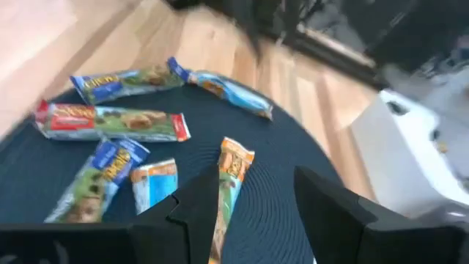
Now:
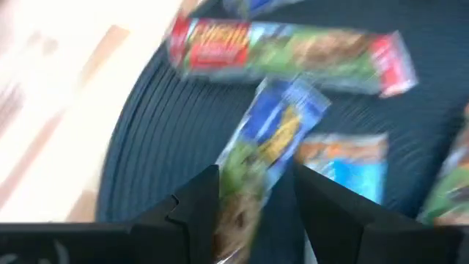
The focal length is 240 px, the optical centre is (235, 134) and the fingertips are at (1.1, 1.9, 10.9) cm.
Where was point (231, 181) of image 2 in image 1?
[82, 190]
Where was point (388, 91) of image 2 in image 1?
[181, 140]
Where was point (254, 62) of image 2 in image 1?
[98, 127]
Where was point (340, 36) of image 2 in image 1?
[152, 113]
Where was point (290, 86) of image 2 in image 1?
[122, 140]
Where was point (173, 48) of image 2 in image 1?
[38, 119]
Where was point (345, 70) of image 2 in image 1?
[156, 130]
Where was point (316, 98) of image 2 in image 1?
[140, 146]
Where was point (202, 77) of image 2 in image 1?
[62, 135]
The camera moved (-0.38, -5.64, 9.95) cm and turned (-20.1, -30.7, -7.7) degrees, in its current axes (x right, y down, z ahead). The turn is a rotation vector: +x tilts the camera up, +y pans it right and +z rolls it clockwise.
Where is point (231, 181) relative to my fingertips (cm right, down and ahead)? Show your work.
In image 1: (82, 190)
Lens distortion: small
With the camera's turn undone = (82, 190) rotated by (20.1, 30.7, 7.7) degrees = (229, 91)
Parallax in y = 91 − 181 = -90 px
Pixels from centre = 91 − 134 = -43 px
Depth = (focal length × move down − pixels from centre × move ahead) / parallax = (240 × (-5.64) − (-43) × 9.95) / (-90) = (-1353.6 − (-427.85)) / (-90) = -925.75 / (-90) = 10.3 cm
Right of the camera = (x − centre x) × depth / focal length = (231 − 235) × 10.3 / 240 = -0.2 cm
Down from the camera = (y − centre y) × depth / focal length = (181 − 134) × 10.3 / 240 = 2.0 cm
Offset = (right, down, depth) − fingertips = (-0.2, 2.0, 10.3) − (1.1, 1.9, 10.9) = (-1.3, 0.1, -0.6) cm
Between the fingers? yes
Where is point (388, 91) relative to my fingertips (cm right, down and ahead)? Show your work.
In image 1: (181, 140)
Lens distortion: small
With the camera's turn undone = (181, 140) rotated by (20.1, 30.7, 7.7) degrees = (321, 51)
Parallax in x = 321 − 388 = -67 px
Pixels from centre = 321 − 235 = 86 px
Depth = (focal length × move right − pixels from centre × move ahead) / parallax = (240 × (-0.38) − 86 × 9.95) / (-67) = (-91.2 − 855.7) / (-67) = -946.9 / (-67) = 14.1 cm
Right of the camera = (x − centre x) × depth / focal length = (388 − 235) × 14.1 / 240 = 9.0 cm
Down from the camera = (y − centre y) × depth / focal length = (91 − 134) × 14.1 / 240 = -2.5 cm
Offset = (right, down, depth) − fingertips = (9.0, -2.5, 14.1) − (1.1, 1.9, 10.9) = (7.9, -4.4, 3.2) cm
Between the fingers? no
